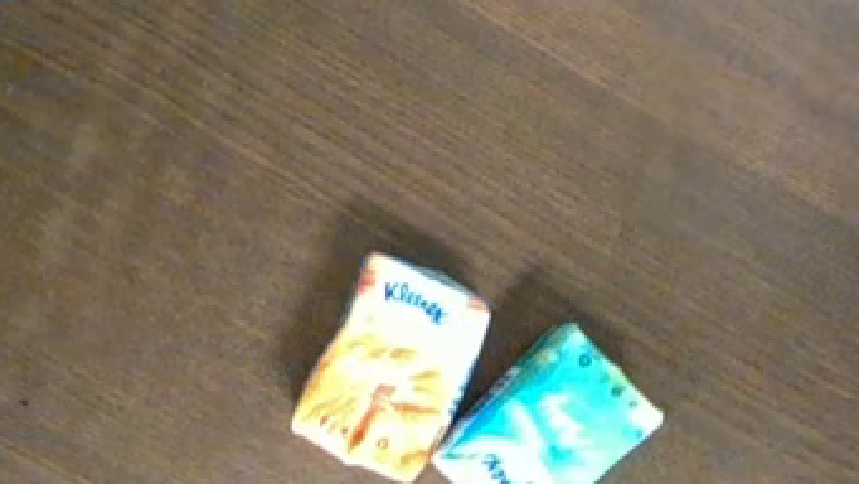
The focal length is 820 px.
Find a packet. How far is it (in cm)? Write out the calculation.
Location: (384, 386)
Endpoints: (349, 461), (439, 275)
Size in pixels = sqrt((439 - 349)^2 + (461 - 275)^2) = 207 px
Actual size ≈ 7.8 cm
Depth = focal length * actual size / size in pixels = 820 * 7.8 / 207 = 30.9 cm
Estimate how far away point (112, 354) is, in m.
0.325
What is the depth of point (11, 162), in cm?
32.2
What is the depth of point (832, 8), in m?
0.350
